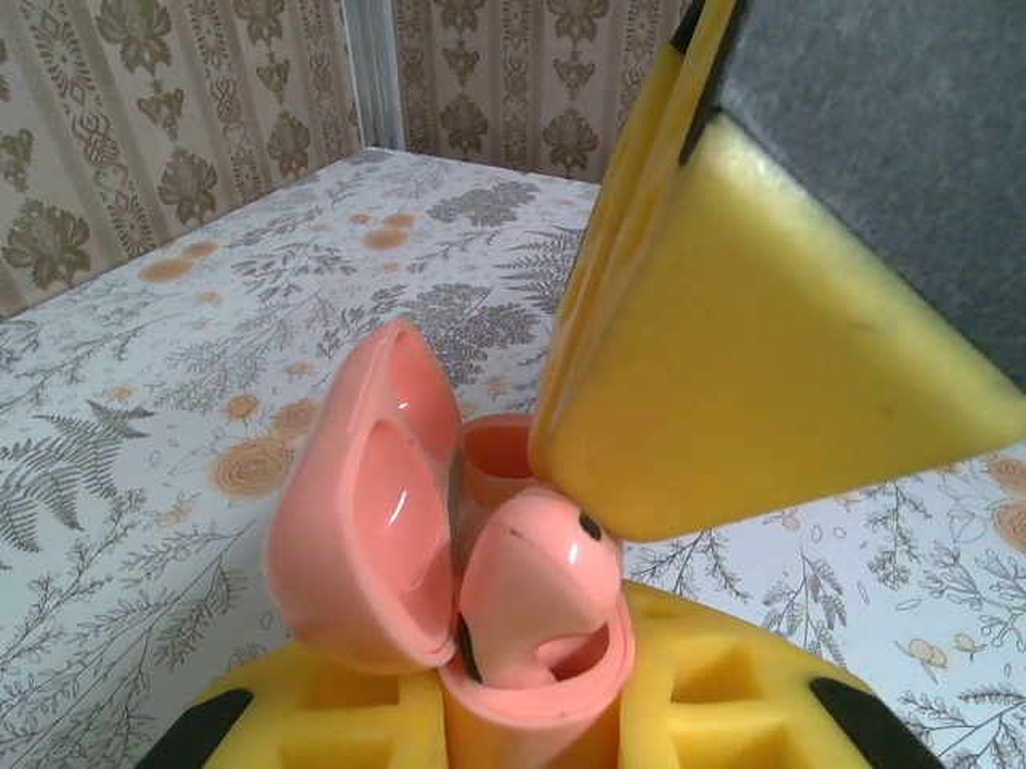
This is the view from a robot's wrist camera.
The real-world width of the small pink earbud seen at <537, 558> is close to 0.5 in.
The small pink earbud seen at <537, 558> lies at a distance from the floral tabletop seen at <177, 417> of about 14.6 in.
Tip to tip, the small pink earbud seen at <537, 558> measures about 0.8 in.
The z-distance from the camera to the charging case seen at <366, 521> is 2.2 in.
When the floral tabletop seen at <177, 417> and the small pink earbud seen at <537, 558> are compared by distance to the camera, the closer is the small pink earbud.
